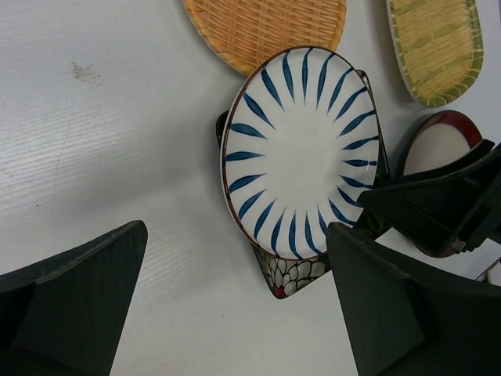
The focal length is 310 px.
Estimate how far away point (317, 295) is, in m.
0.352
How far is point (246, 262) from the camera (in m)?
0.306
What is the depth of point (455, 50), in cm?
40.0
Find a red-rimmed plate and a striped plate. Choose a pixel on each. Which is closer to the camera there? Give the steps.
Red-rimmed plate: at (442, 145), depth ≈ 43.2 cm
Striped plate: at (301, 150), depth ≈ 30.7 cm
Comparison: 30.7 < 43.2
Closer to the camera: striped plate
